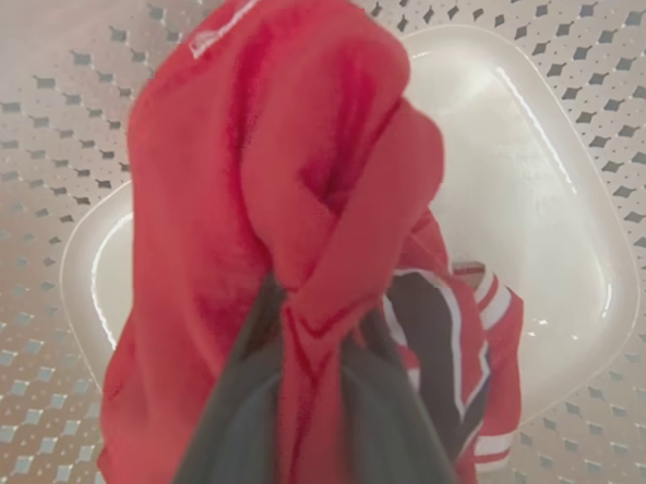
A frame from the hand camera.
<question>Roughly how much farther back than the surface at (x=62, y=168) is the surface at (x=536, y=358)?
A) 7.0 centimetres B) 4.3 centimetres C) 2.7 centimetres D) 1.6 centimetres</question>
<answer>A</answer>
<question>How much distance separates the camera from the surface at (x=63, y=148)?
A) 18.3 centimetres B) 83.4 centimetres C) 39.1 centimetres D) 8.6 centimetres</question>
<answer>A</answer>
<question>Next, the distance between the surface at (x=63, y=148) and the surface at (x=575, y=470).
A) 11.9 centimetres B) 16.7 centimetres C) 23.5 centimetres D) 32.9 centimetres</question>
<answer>C</answer>
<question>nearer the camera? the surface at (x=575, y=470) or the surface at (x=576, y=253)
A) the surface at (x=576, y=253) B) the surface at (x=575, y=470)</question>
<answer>B</answer>
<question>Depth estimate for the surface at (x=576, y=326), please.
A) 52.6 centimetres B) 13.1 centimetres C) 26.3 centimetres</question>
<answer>C</answer>
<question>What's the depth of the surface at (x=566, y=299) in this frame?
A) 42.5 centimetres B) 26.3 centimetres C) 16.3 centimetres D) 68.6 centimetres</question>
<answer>B</answer>
